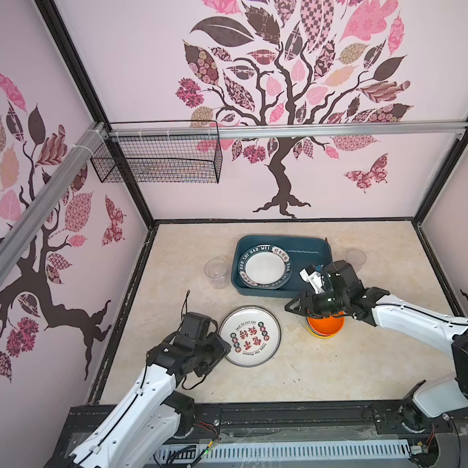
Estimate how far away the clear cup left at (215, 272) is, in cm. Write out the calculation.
Edge pixels: (215, 257), (215, 288)
Actual span ≈ 11.2 cm
Apparent span = 288 - 257 = 31 px
Focal length ≈ 280 px
Depth = focal length · actual span / apparent span = 280 · 11.2 / 31 = 101.2 cm
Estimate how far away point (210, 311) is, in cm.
98.3
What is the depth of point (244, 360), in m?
0.848
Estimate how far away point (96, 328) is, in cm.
92.4
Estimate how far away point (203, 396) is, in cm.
80.7
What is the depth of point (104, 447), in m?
0.432
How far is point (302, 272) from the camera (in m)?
0.817
